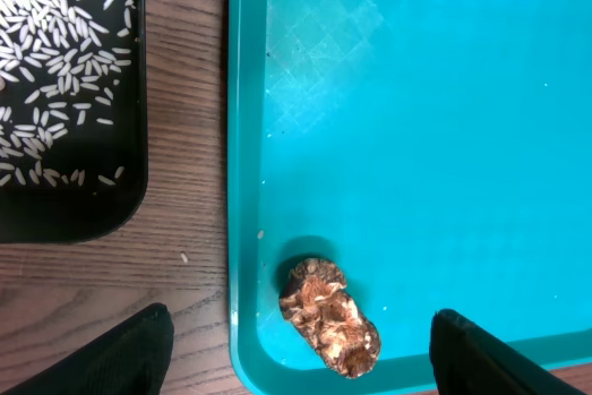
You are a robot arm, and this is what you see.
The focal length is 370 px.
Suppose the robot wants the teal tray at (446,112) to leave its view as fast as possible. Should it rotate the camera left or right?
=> left
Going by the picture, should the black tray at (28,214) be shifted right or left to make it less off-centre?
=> right
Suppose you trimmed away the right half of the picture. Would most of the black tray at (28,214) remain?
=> yes
